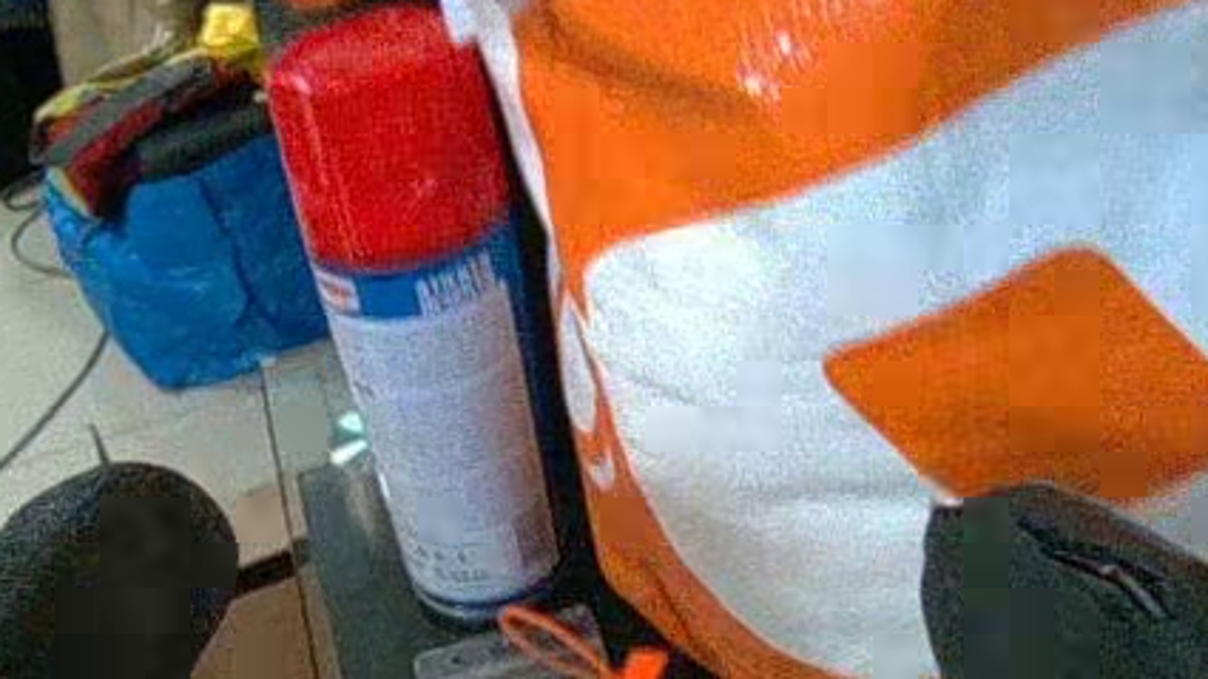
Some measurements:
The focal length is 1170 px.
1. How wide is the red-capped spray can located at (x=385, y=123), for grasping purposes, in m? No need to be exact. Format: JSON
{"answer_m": 0.05}
